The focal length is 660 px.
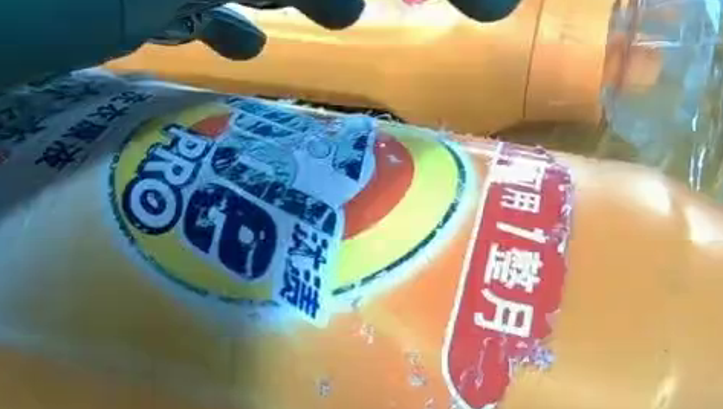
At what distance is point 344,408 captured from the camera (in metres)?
0.103

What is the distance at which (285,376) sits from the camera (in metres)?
0.104

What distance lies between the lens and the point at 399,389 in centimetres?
10.1

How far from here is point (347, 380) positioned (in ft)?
0.336
